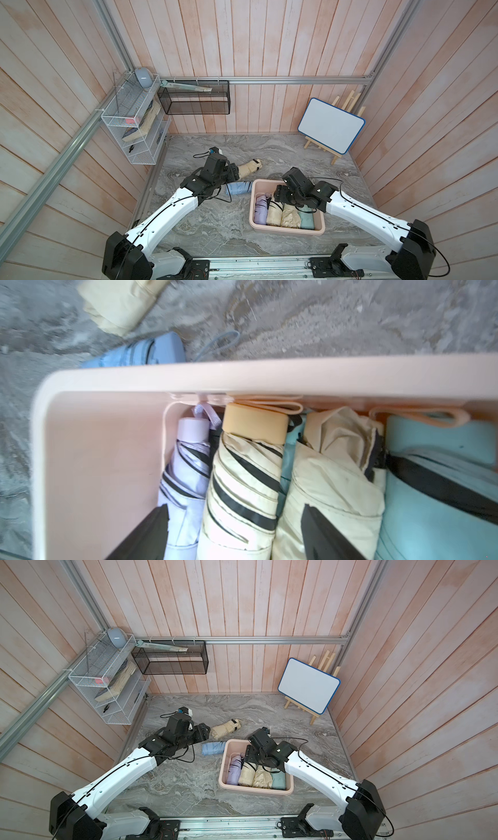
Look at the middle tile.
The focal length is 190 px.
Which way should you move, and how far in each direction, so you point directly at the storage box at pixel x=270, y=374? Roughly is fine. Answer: Right: 1 centimeter / up: 7 centimeters
